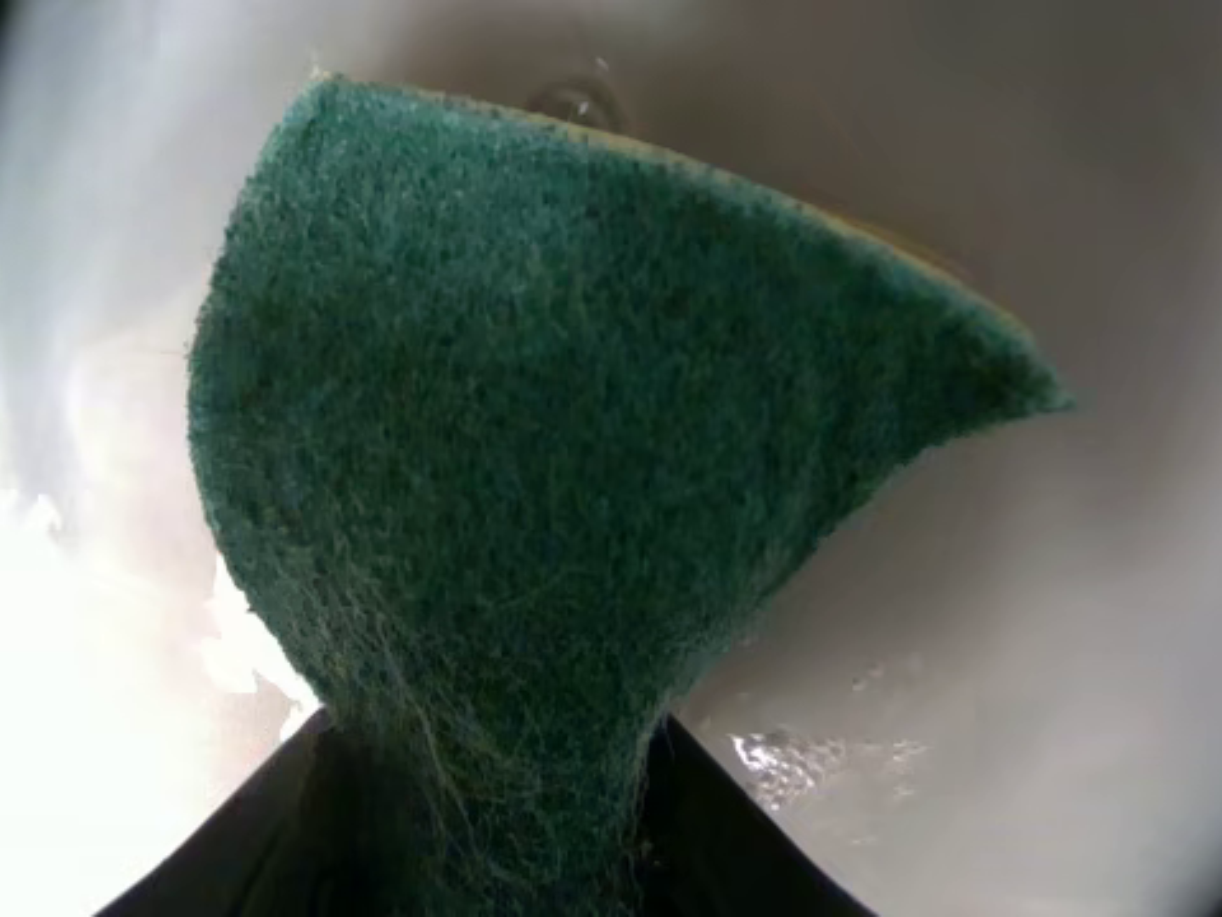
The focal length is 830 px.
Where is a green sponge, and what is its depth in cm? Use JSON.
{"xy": [574, 370], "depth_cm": 6.1}
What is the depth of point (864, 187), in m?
0.08
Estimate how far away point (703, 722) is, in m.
0.10
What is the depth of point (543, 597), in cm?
6.4
